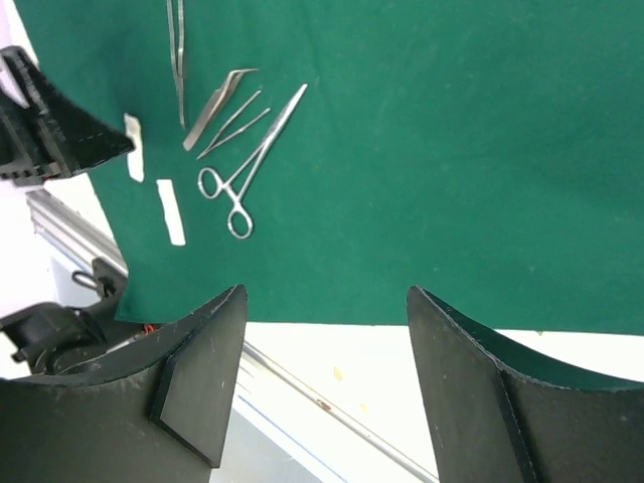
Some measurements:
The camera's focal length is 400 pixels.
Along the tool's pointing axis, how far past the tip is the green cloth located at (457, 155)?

about 11.0 centimeters

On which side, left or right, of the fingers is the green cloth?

right

